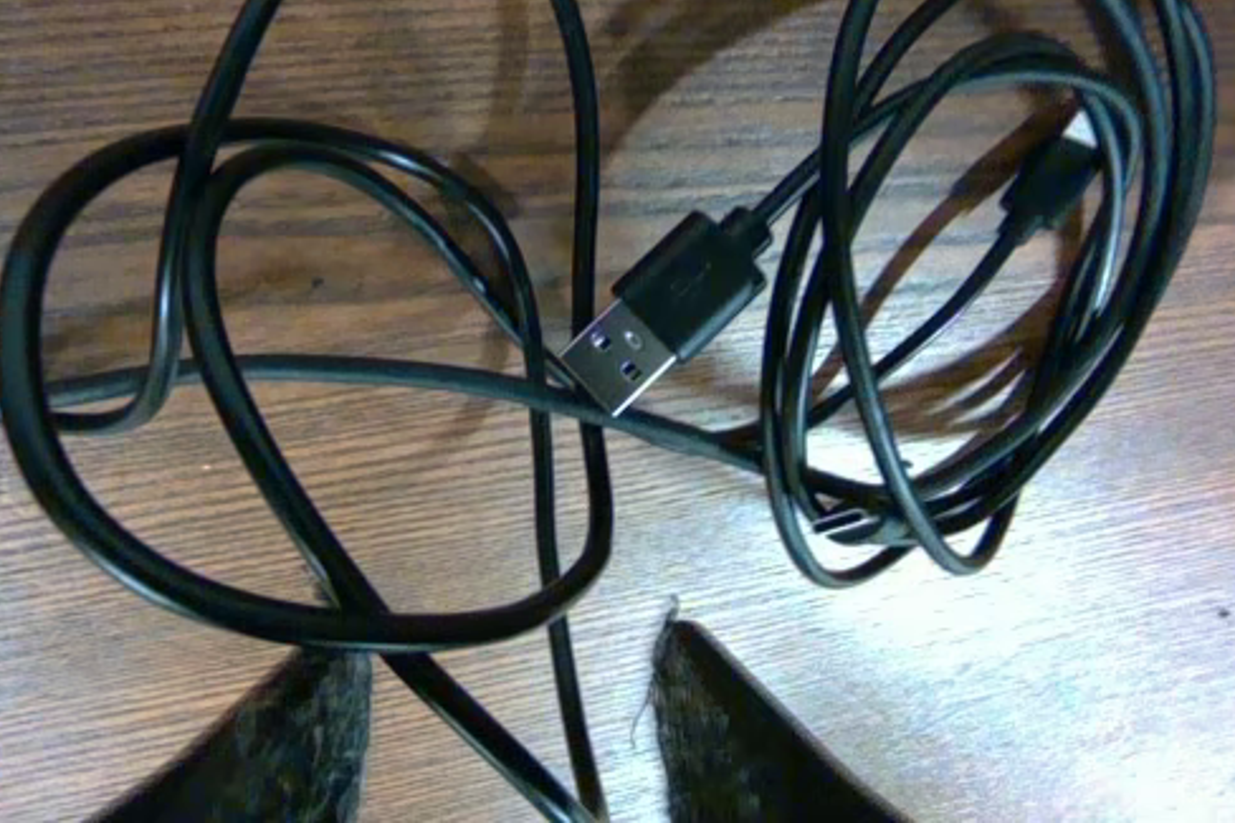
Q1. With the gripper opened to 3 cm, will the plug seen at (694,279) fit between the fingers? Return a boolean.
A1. true

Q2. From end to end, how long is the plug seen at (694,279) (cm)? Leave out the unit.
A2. 4

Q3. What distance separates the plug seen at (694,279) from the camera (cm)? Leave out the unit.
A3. 12

